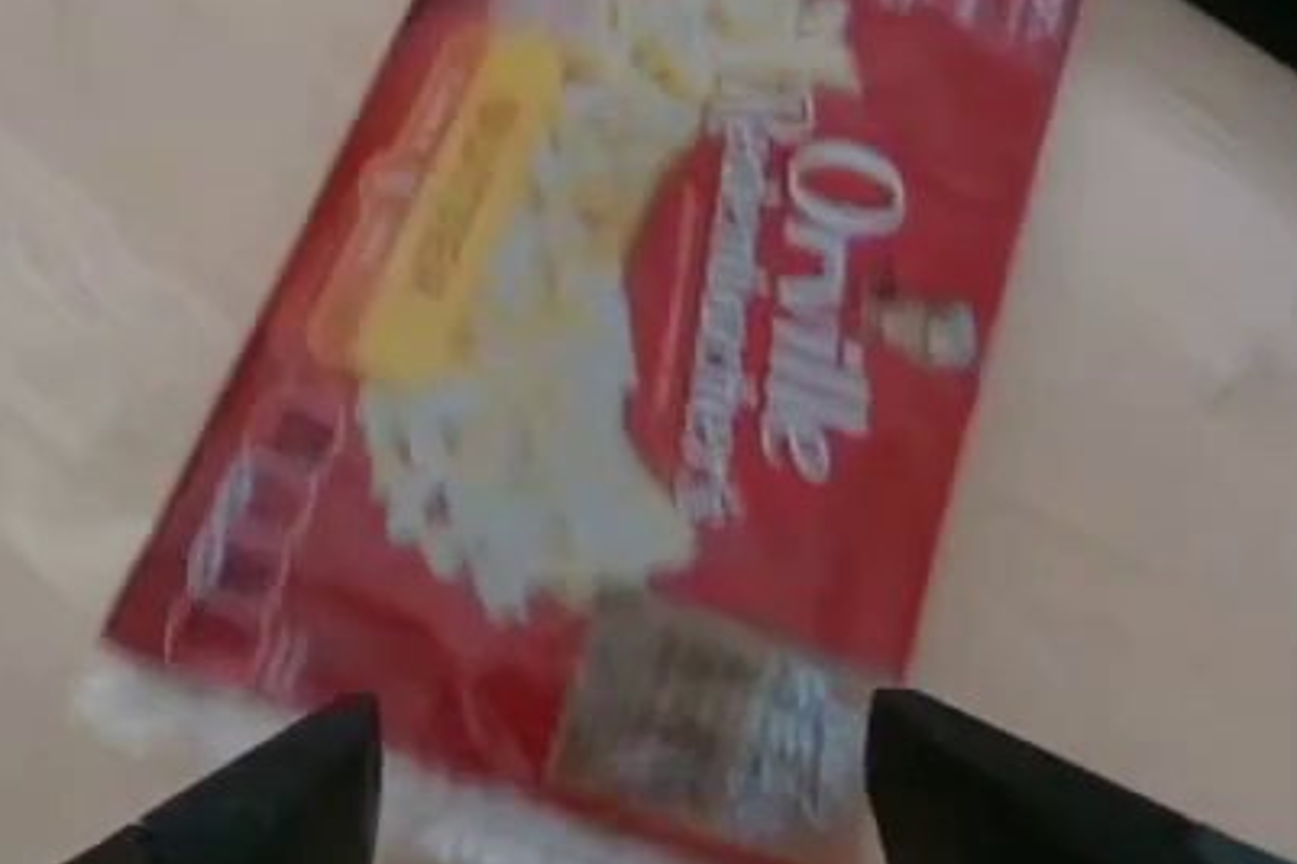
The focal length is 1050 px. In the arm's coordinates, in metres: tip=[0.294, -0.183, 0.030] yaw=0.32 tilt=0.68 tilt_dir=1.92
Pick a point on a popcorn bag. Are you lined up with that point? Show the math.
Popcorn bag: pixel (554, 512)
Where the gripper would land if lowered straight down: (606, 757)
Offset right in the image ≈ -0.005 m
Offset up in the image ≈ 0.031 m
Image right, in the arm's axes = (cos(yaw), sin(yaw)) = (cos(0.32), sin(0.32)) = (0.949, 0.315)
Image up, in the arm's axes = (-sin(yaw), cos(yaw)) = (-0.315, 0.949)
Move = offset right × image right + offset up × image up = -0.005 × (0.949, 0.315) + 0.031 × (-0.315, 0.949) = (-0.015, 0.028) m
Target = tip + move = (0.294, -0.183) + (-0.015, 0.028) = (0.279, -0.155) m
Length of the move = √((-0.015)² + 0.028²) = 0.032 m
Lined up (within 0.02 m)? 0.032 ≥ 0.02, so no
